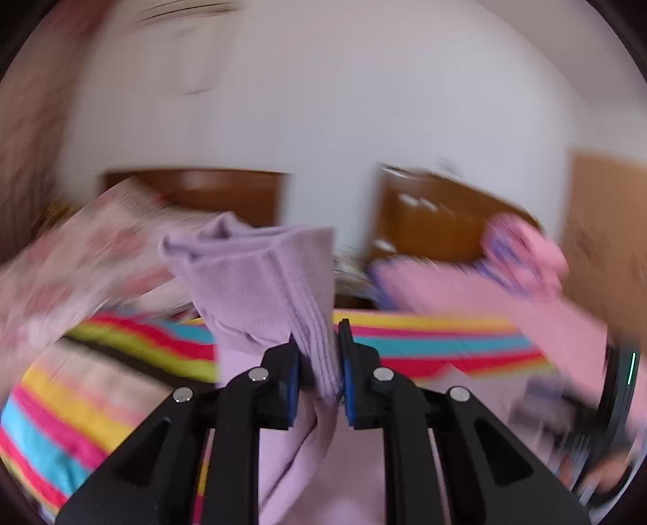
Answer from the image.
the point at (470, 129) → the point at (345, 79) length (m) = 1.0
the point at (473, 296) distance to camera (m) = 1.1
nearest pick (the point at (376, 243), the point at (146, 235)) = point at (146, 235)
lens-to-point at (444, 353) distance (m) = 0.5
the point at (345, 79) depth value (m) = 1.3
